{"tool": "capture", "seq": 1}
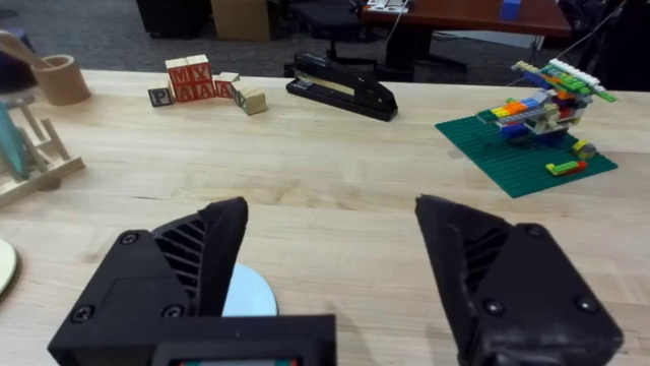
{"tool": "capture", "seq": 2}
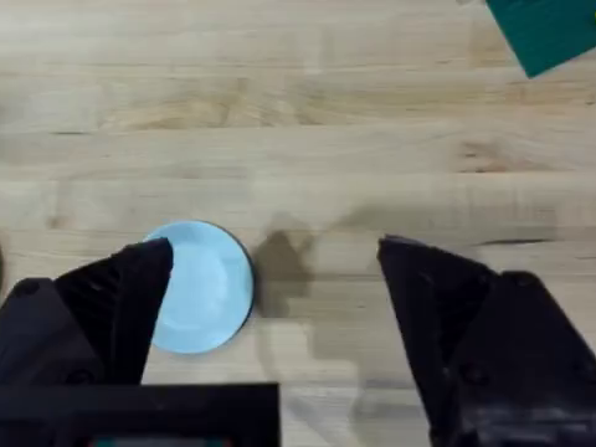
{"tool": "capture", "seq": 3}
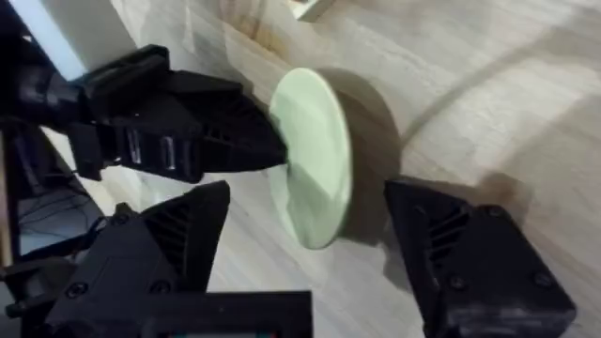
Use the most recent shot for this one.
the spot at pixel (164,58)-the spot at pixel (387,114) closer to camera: the spot at pixel (387,114)
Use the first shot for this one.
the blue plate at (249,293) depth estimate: 0.314m
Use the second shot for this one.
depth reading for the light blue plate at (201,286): 0.391m
